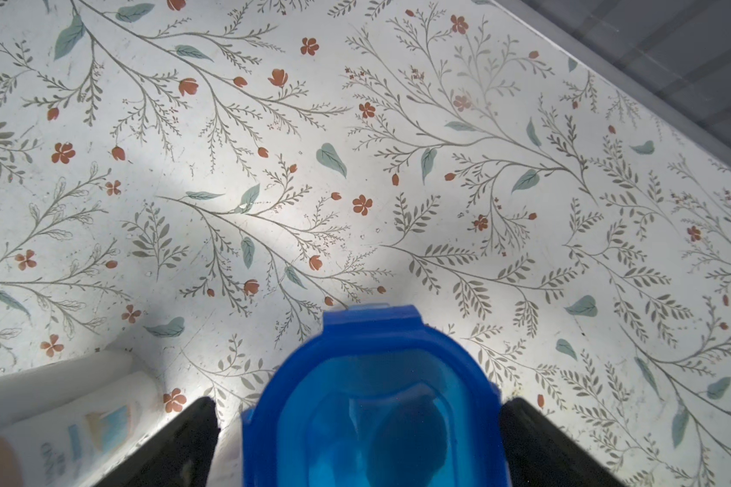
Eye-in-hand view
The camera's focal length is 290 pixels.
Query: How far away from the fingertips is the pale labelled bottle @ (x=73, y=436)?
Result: Around 14.8 centimetres, I'd say.
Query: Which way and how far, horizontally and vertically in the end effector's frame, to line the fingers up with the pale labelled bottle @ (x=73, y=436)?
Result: Shift 13.8 centimetres to the left and 4.8 centimetres down.
